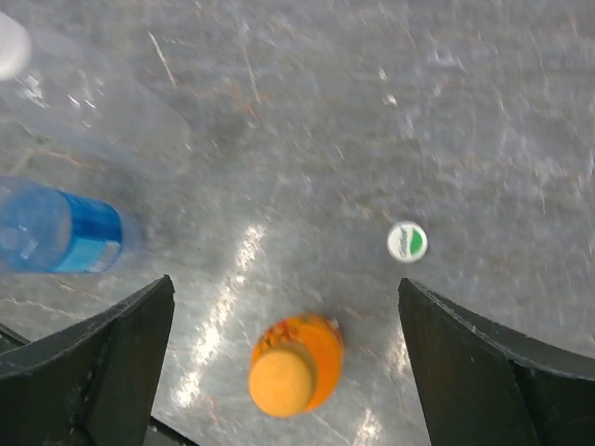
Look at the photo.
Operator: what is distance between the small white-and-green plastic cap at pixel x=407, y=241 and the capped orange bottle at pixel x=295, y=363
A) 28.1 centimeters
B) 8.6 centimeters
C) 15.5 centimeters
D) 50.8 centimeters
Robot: C) 15.5 centimeters
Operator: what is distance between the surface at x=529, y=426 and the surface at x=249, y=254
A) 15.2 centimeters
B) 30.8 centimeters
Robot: B) 30.8 centimeters
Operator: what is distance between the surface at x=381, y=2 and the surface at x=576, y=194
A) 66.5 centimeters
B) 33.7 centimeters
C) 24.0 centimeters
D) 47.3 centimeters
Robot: C) 24.0 centimeters
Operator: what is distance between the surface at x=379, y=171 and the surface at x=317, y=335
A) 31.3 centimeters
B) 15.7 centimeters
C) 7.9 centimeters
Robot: B) 15.7 centimeters
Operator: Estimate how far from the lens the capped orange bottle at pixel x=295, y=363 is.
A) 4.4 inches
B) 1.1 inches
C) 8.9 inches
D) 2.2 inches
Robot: C) 8.9 inches
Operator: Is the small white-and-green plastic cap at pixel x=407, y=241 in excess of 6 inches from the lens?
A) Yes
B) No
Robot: A) Yes
